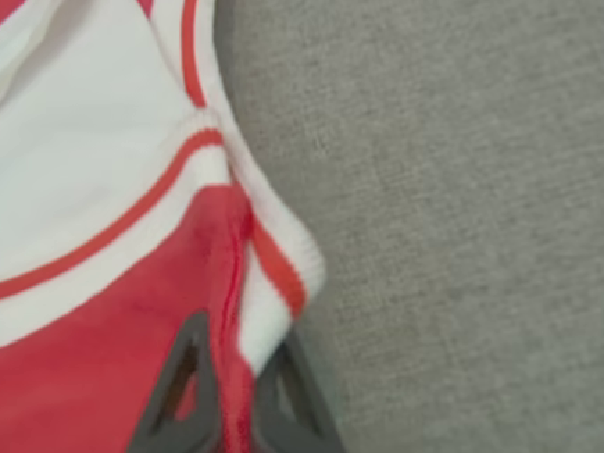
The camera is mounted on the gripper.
**how far away is the surface at 115,414 from the camera in this shot
[mm]**
126

**how far away is the surface at 538,423 from the camera in this shot
[mm]**
125

**how far away is the surface at 425,174 from the camera in this shot
[mm]**
151

**how far away is the surface at 554,231 from the camera in this shot
[mm]**
140

